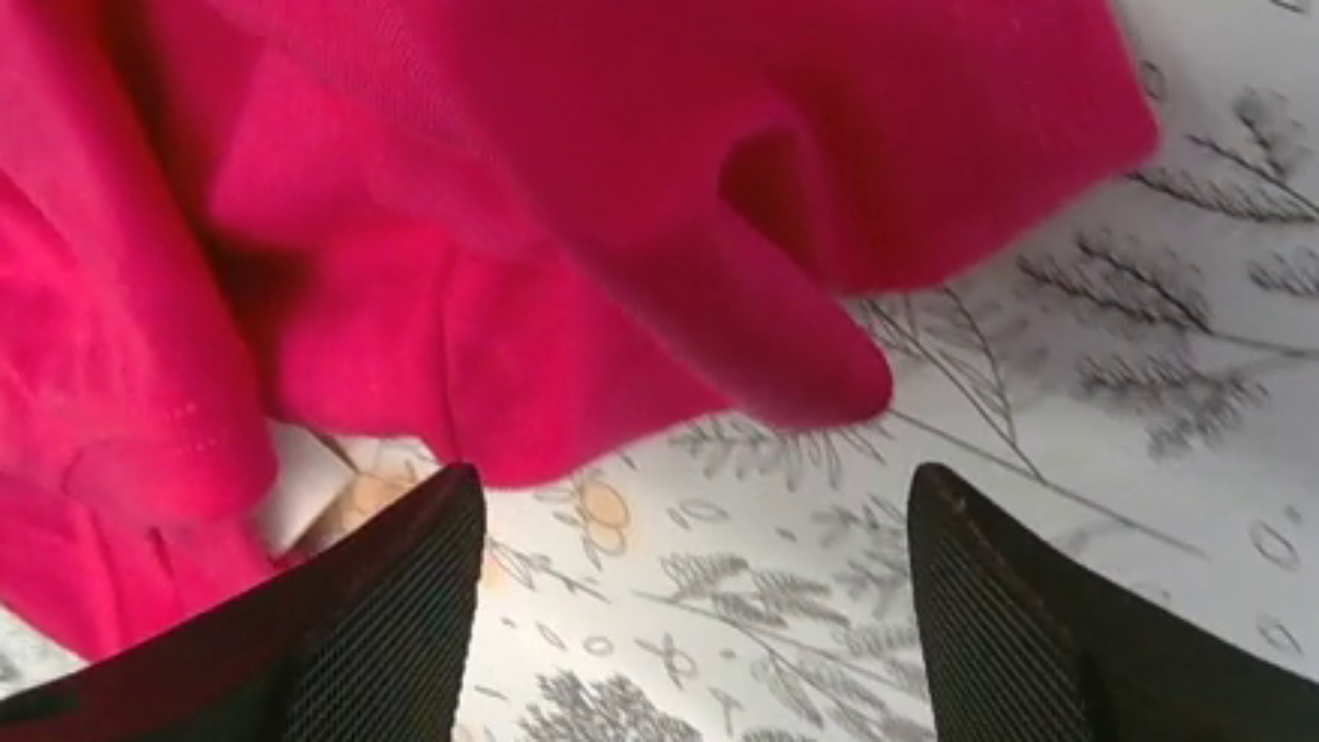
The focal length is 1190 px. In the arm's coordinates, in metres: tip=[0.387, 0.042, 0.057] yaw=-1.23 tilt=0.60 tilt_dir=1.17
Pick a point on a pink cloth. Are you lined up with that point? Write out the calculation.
Pink cloth: pixel (253, 25)
Spot straight below the gripper: (819, 350)
Gap right in the picture ~ -0.041 m
Gap up in the picture ~ 0.058 m
Picture right, in the arm's axes = (cos(yaw), sin(yaw)) = (cos(-1.23), sin(-1.23)) = (0.334, -0.942)
Picture up, in the arm's axes = (-sin(yaw), cos(yaw)) = (0.942, 0.334)
Move = gap right * picture right + gap up * picture up = -0.041 * (0.334, -0.942) + 0.058 * (0.942, 0.334) = (0.041, 0.058) m
New position = tip + move = (0.387, 0.042) + (0.041, 0.058) = (0.428, 0.100) m
Length of the move = sqrt(0.041**2 + 0.058**2) = 0.071 m
Lined up (within 0.02 m)? 0.071 >= 0.02, so no
